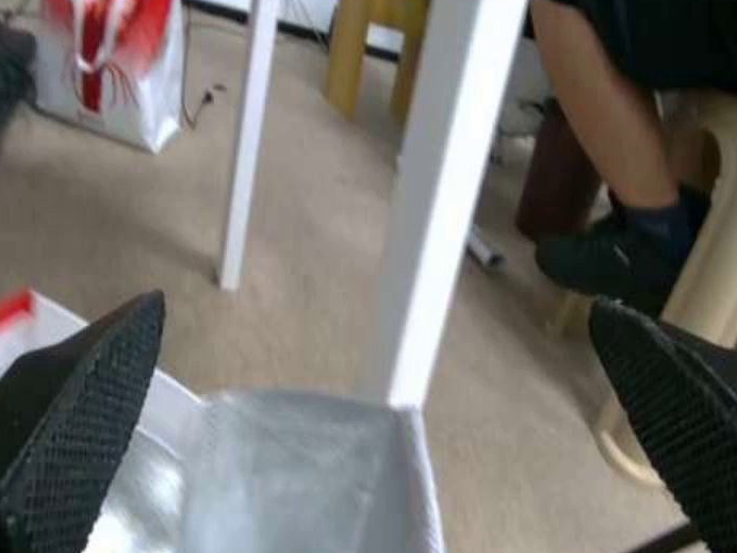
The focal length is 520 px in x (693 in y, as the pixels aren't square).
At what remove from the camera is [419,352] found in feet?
1.01

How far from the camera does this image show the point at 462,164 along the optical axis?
0.912 feet

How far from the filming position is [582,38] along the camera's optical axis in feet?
2.93

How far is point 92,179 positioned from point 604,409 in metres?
1.00

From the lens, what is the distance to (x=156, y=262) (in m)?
0.86

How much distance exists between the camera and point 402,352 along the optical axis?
304mm

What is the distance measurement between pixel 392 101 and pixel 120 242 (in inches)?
60.44

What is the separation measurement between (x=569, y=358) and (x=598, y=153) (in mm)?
291

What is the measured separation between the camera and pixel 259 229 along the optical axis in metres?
1.06

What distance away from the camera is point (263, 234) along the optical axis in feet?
3.45

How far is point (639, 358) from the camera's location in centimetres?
10.6

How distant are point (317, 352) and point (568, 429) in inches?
15.75

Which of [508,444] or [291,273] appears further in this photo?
[291,273]

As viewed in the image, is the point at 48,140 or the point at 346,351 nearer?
the point at 346,351

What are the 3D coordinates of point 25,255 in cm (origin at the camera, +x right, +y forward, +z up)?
(-53.8, 77.1, 2.5)

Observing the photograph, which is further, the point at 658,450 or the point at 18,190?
the point at 18,190

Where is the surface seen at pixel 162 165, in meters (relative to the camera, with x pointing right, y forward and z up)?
(-0.472, 1.157, 0.190)
